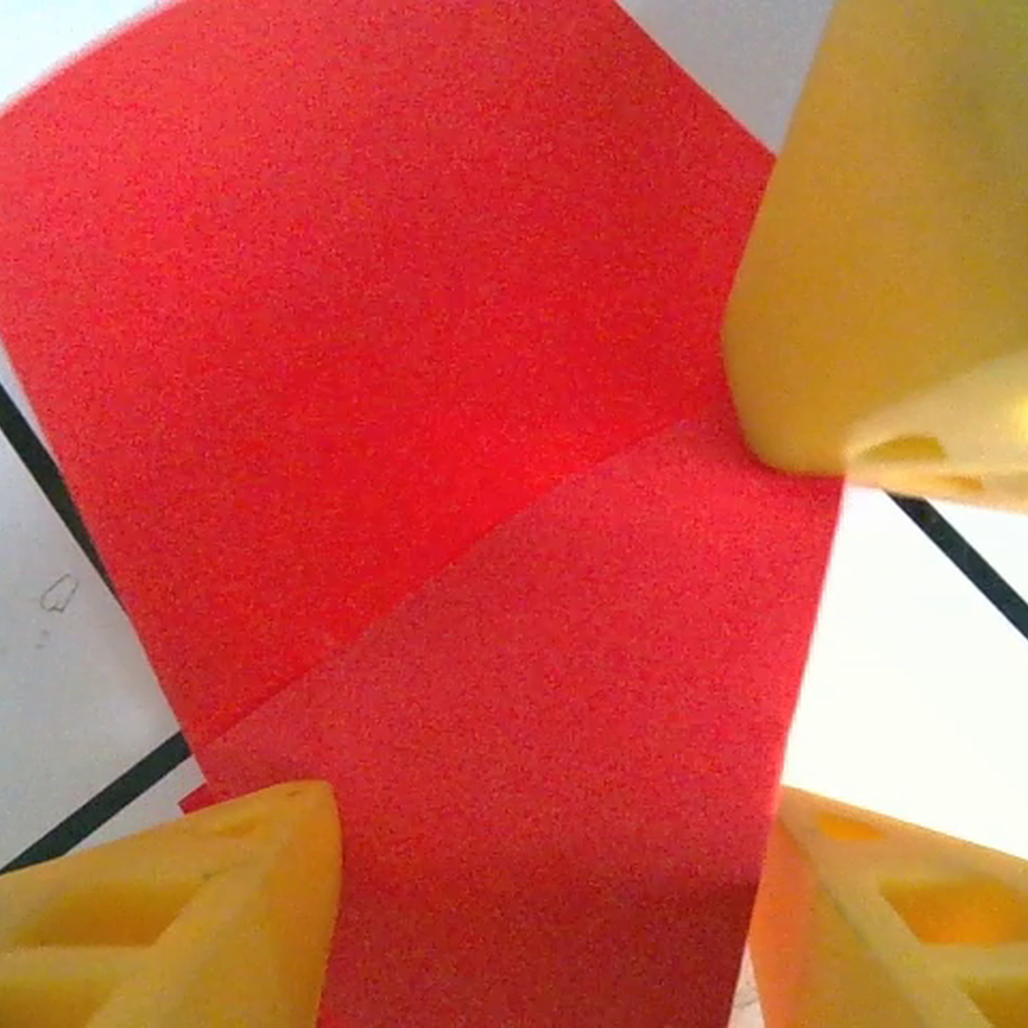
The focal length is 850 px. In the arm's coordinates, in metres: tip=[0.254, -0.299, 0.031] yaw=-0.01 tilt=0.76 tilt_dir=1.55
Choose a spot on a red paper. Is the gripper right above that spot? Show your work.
Red paper: pixel (352, 283)
Spot straight below the gripper: (534, 822)
Offset right in the picture ≈ -0.029 m
Offset up in the picture ≈ 0.081 m
Picture right, in the arm's axes = (cos(yaw), sin(yaw)) = (cos(-0.01), sin(-0.01)) = (1.000, -0.010)
Picture up, in the arm's axes = (-sin(yaw), cos(yaw)) = (0.010, 1.000)
Move = offset right × picture right + offset up × picture up = -0.029 × (1.000, -0.010) + 0.081 × (0.010, 1.000) = (-0.028, 0.081) m
New position = tip + move = (0.254, -0.299) + (-0.028, 0.081) = (0.226, -0.218) m
Length of the move = √((-0.028)² + 0.081²) = 0.086 m
Lined up (within 0.02 m)? 0.086 ≥ 0.02, so no
